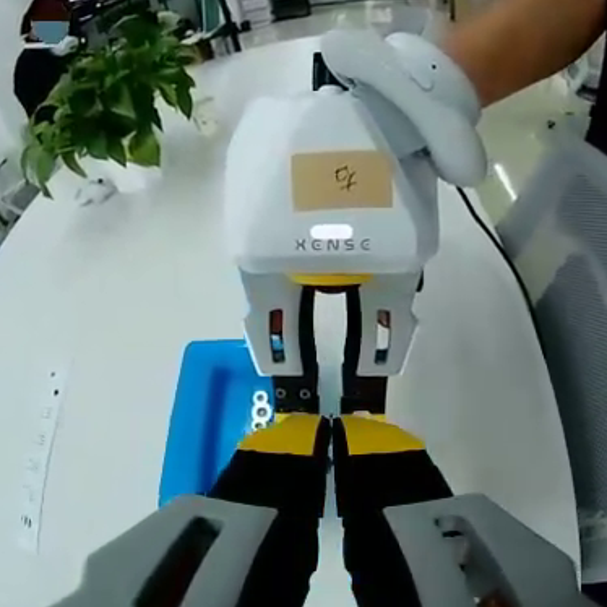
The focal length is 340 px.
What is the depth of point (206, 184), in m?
0.589
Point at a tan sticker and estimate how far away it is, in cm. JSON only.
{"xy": [330, 179], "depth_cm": 8.6}
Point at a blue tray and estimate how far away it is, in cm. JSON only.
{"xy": [211, 417], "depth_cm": 29.5}
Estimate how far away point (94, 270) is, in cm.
48.3
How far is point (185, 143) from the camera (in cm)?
73.9
